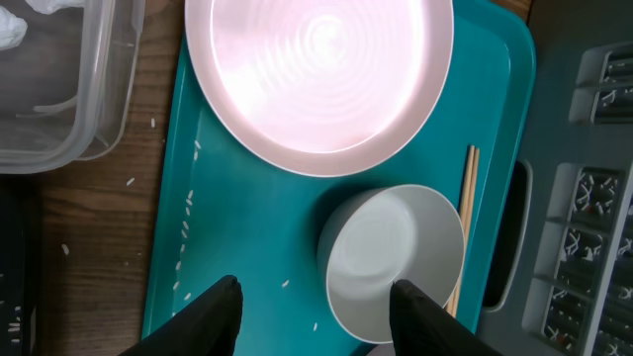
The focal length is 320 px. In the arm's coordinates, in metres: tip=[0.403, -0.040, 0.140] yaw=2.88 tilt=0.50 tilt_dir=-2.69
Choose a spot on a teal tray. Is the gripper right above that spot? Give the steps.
Teal tray: pixel (262, 207)
Going straight down, the gripper lands at: (238, 199)
Error right in the picture ≈ 0.017 m
Error up in the picture ≈ -0.007 m
Picture right, in the arm's axes = (cos(yaw), sin(yaw)) = (cos(2.88), sin(2.88)) = (-0.966, 0.259)
Picture up, in the arm's axes = (-sin(yaw), cos(yaw)) = (-0.259, -0.966)
Move = error right * picture right + error up * picture up = 0.017 * (-0.966, 0.259) + (-0.007) * (-0.259, -0.966) = (-0.015, 0.011) m
Target = tip + move = (0.403, -0.040) + (-0.015, 0.011) = (0.388, -0.029) m
Distance to move = sqrt((-0.015)^2 + 0.011^2) = 0.019 m
Lined up (within 0.02 m)? 0.019 < 0.02, so yes
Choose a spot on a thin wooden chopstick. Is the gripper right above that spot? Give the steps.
Thin wooden chopstick: pixel (469, 188)
Going straight down, the gripper lands at: (238, 199)
Error right in the picture ≈ 0.214 m
Error up in the picture ≈ -0.003 m
Picture right, in the arm's axes = (cos(yaw), sin(yaw)) = (cos(2.88), sin(2.88)) = (-0.966, 0.259)
Picture up, in the arm's axes = (-sin(yaw), cos(yaw)) = (-0.259, -0.966)
Move = error right * picture right + error up * picture up = 0.214 * (-0.966, 0.259) + (-0.003) * (-0.259, -0.966) = (-0.206, 0.058) m
Target = tip + move = (0.403, -0.040) + (-0.206, 0.058) = (0.197, 0.018) m
Distance to move = sqrt((-0.206)^2 + 0.058^2) = 0.214 m
Lined up (within 0.02 m)? 0.214 >= 0.02, so no
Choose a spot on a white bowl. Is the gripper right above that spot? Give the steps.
White bowl: pixel (392, 235)
Going straight down, the gripper lands at: (238, 199)
Error right in the picture ≈ 0.128 m
Error up in the picture ≈ -0.039 m
Picture right, in the arm's axes = (cos(yaw), sin(yaw)) = (cos(2.88), sin(2.88)) = (-0.966, 0.259)
Picture up, in the arm's axes = (-sin(yaw), cos(yaw)) = (-0.259, -0.966)
Move = error right * picture right + error up * picture up = 0.128 * (-0.966, 0.259) + (-0.039) * (-0.259, -0.966) = (-0.114, 0.071) m
Target = tip + move = (0.403, -0.040) + (-0.114, 0.071) = (0.289, 0.031) m
Distance to move = sqrt((-0.114)^2 + 0.071^2) = 0.134 m
Lined up (within 0.02 m)? 0.134 >= 0.02, so no
